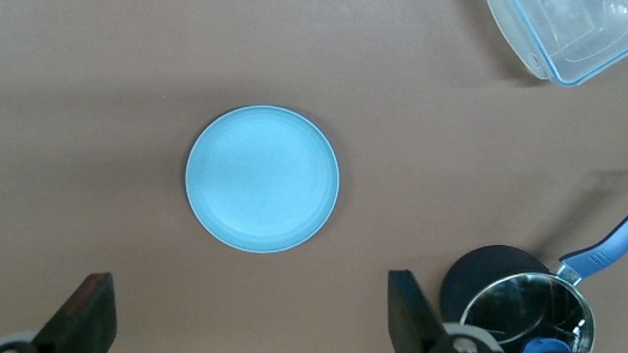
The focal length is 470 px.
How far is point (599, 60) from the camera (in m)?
0.547
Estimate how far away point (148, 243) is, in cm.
64.0
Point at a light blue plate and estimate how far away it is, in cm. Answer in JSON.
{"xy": [261, 173], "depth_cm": 62.0}
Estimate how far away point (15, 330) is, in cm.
66.3
